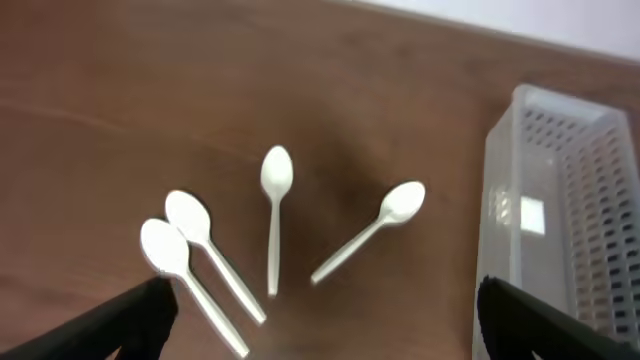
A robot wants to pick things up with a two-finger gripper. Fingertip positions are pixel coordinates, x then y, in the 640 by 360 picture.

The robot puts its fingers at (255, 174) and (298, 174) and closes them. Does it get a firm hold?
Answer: Yes

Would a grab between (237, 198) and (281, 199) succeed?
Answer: No

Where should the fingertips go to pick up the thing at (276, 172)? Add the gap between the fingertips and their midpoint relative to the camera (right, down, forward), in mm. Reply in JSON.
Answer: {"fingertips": [[253, 178], [301, 177]], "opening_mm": 57, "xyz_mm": [-54, -3, 388]}

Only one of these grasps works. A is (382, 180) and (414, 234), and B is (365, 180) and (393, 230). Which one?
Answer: A

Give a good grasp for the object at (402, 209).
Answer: [[379, 190], [411, 228]]

